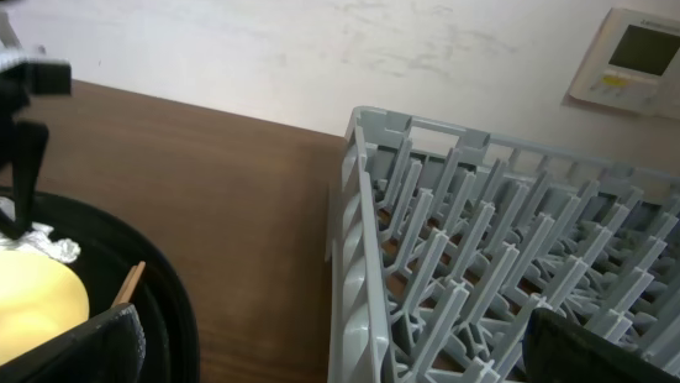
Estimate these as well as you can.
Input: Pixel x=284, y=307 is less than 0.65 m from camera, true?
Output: yes
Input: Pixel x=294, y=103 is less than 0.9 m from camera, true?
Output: yes
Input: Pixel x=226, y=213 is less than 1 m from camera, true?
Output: yes
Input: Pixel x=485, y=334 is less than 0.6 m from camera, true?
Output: yes
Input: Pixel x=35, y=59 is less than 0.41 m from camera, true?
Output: yes
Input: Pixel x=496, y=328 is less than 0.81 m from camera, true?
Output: yes
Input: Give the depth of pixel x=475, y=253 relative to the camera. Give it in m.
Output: From where the picture was taken, pixel x=475, y=253 is about 0.40 m away.
